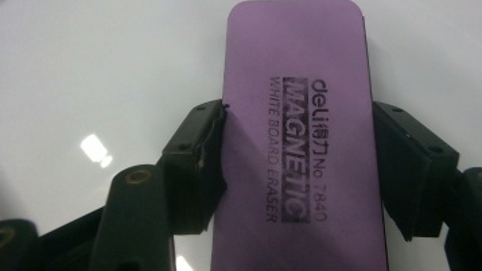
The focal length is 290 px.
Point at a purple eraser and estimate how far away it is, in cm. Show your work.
Location: (299, 219)
Endpoints: (224, 134), (373, 134)
Apparent size = 373 − 224 = 149 px
True size ≈ 4.3 cm
Distance from the camera = focal length × true size ÷ apparent size = 290 × 4.3 ÷ 149 = 8.4 cm
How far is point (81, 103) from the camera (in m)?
0.136
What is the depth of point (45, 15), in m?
0.153
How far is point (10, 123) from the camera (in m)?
0.135
